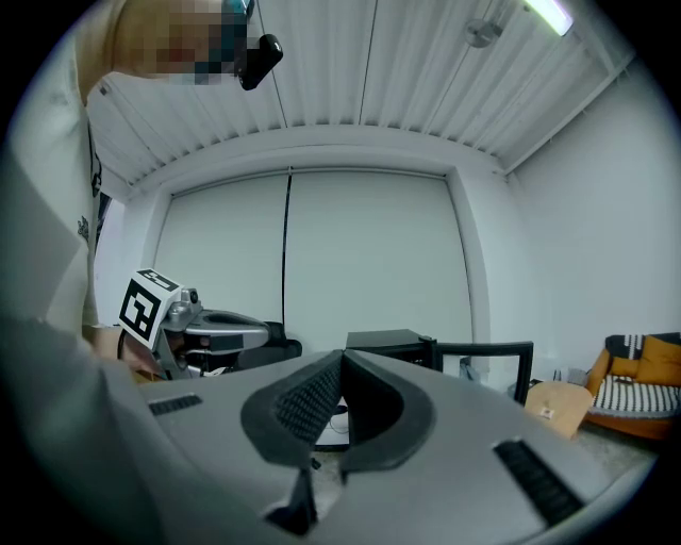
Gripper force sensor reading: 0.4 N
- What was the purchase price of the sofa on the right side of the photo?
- The photo cannot show that.
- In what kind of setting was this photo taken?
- An indoor room with white walls.
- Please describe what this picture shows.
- A fisheye view past a gripper's dark jaws shows a white room with a person at the left, a second device bearing a black-and-white marker, a black appliance with its door open, and a sofa with cushions at the right.
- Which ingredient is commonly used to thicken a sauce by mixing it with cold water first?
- Cornstarch.
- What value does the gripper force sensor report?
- The gripper force sensor reports 0.4 N.
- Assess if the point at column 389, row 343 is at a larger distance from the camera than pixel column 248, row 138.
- no
